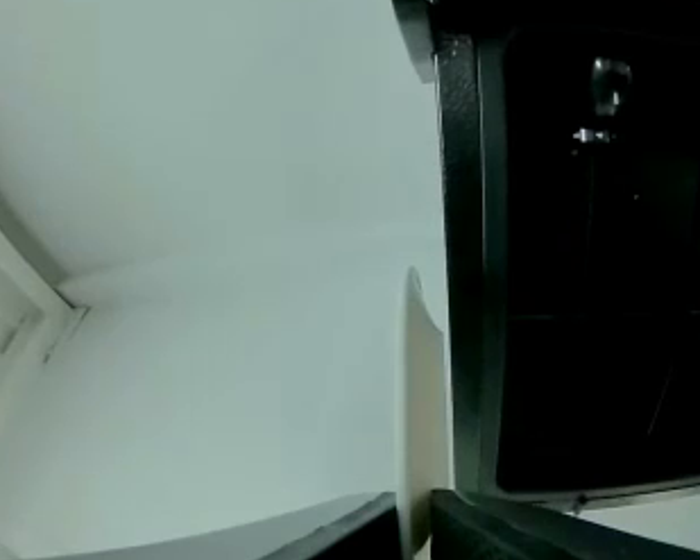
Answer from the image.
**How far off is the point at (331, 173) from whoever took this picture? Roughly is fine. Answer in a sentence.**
The z-distance from the camera to the point at (331, 173) is 90 centimeters.

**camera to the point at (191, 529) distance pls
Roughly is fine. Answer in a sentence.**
The camera sees the point at (191, 529) at a depth of 69 centimeters.

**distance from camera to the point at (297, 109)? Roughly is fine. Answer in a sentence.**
The depth at the point at (297, 109) is 80 centimeters.

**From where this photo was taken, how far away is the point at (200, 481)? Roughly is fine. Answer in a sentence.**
The point at (200, 481) is at a depth of 78 centimeters.

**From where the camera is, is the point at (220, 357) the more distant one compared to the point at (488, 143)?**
yes

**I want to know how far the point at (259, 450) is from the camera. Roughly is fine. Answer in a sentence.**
Looking through the camera, the point at (259, 450) is about 81 centimeters away.

